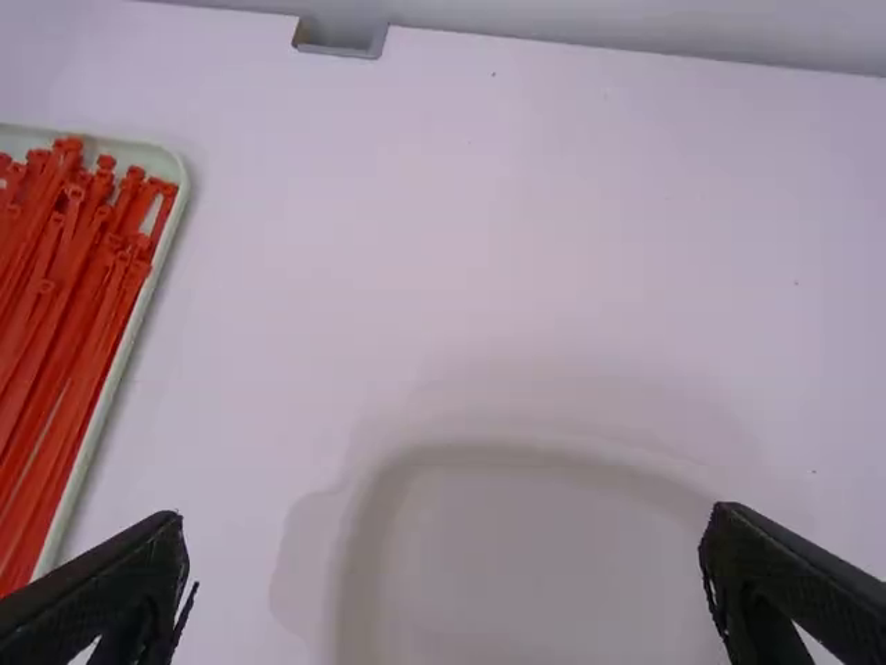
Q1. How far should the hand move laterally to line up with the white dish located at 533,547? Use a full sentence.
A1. Centering the tool tip on the white dish located at 533,547 calls for a sideways translation of 4.3 cm right.

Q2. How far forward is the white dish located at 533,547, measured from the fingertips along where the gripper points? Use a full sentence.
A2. Along where the gripper points, the separation between its tips and the white dish located at 533,547 is 12.7 cm.

